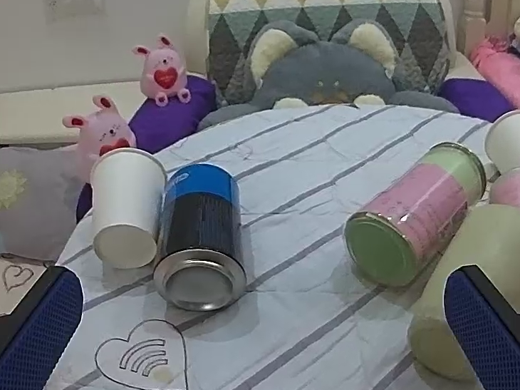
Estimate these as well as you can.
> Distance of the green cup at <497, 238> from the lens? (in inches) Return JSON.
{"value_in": 9.8}
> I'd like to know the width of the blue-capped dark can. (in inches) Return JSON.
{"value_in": 2.2}
